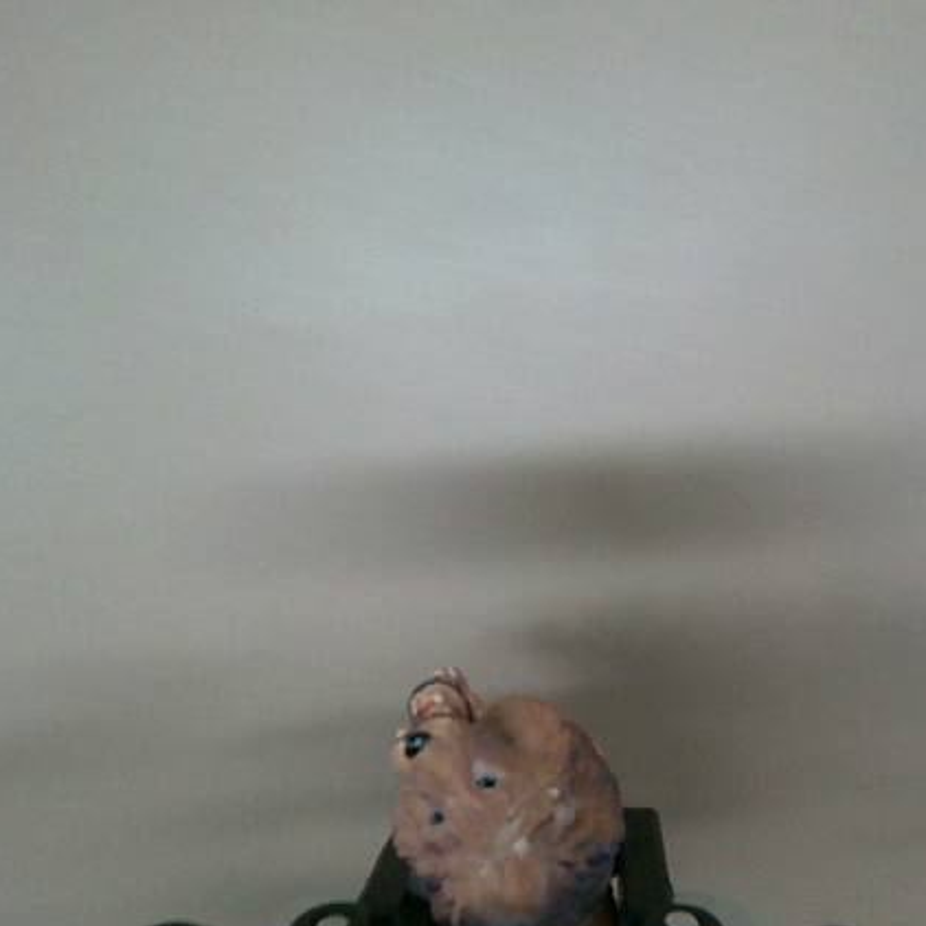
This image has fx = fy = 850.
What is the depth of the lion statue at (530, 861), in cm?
12.8
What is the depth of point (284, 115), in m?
0.226
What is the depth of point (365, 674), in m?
0.256
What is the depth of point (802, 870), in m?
0.268
